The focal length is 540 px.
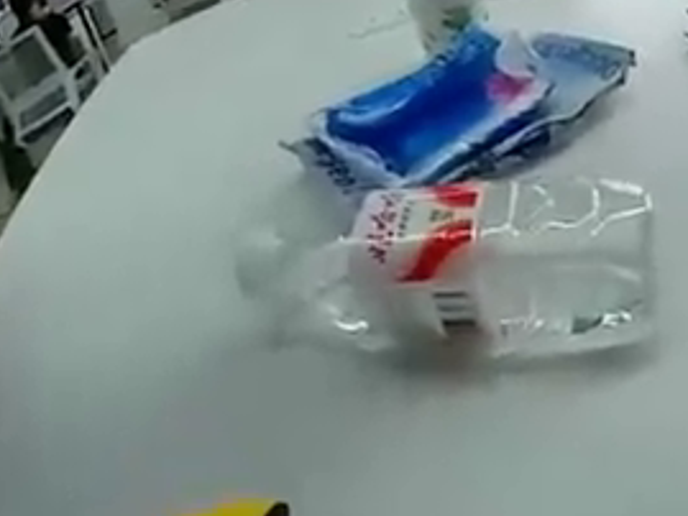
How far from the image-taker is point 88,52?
2901 mm

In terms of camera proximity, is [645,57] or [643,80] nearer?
[643,80]

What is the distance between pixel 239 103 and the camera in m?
0.51

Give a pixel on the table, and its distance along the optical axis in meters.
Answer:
[530, 478], 0.161 meters

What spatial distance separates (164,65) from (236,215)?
549 mm

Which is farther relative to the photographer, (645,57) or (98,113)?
(98,113)

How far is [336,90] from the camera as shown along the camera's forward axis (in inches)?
17.62

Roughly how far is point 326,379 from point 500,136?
16.2cm

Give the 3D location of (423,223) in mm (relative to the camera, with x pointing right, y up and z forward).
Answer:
(28, 12, 189)

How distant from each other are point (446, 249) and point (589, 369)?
70 millimetres

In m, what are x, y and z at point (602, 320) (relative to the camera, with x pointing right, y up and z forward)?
(0.093, -0.023, 0.178)

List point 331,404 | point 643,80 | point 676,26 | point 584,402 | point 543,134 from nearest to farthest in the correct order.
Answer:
point 584,402
point 331,404
point 543,134
point 643,80
point 676,26

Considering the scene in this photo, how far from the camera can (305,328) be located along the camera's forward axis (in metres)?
0.25

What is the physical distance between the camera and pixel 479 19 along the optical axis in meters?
0.38

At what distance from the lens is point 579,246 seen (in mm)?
171

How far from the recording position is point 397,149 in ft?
0.97

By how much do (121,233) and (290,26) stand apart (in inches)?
15.95

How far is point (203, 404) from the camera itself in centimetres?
24.1
